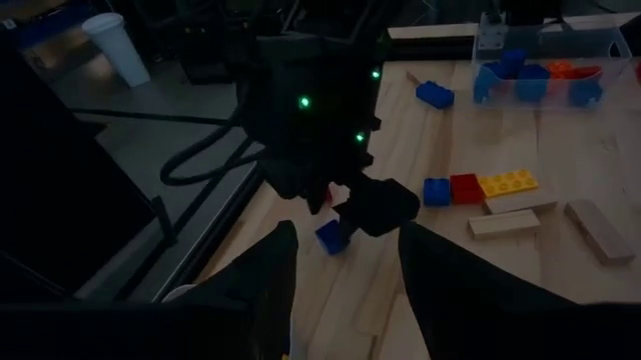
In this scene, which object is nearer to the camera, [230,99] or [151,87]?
[230,99]

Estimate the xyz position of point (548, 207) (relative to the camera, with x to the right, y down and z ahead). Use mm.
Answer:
(267, 29, 380)

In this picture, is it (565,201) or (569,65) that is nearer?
(565,201)

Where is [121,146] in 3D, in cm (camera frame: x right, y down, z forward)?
(-153.8, -27.8, 246.1)

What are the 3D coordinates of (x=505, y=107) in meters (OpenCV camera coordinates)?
(0.304, -0.126, 0.537)

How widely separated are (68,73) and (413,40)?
4.777 m

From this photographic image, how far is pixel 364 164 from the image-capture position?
12.66 inches

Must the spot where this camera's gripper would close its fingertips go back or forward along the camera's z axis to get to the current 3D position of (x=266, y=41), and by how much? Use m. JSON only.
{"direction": "forward", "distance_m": 0.100}

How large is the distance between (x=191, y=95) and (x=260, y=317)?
3.094 metres

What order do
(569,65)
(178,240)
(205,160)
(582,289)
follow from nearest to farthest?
(582,289), (569,65), (178,240), (205,160)

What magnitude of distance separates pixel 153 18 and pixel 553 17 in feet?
11.585

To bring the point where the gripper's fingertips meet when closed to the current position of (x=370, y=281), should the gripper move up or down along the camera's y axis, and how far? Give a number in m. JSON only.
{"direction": "down", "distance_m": 0.094}

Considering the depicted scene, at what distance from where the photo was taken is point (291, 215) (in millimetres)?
468

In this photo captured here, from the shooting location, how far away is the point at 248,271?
0.069 m

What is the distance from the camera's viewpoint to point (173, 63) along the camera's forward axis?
3473 mm

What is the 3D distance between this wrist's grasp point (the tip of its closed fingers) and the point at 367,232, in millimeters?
177

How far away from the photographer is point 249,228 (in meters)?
0.468

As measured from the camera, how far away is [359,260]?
394 mm

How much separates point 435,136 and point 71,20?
4.587 m

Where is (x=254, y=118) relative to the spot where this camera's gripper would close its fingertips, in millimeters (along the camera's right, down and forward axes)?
(-60, -67, 131)

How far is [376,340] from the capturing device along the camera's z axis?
32.4cm

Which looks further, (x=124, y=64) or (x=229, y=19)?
(x=124, y=64)

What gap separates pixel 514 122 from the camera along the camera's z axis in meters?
0.507

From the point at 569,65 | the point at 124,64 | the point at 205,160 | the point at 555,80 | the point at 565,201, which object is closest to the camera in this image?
the point at 565,201

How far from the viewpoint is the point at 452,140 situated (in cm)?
50.8

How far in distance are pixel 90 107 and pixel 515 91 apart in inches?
146.03

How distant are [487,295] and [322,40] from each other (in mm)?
202
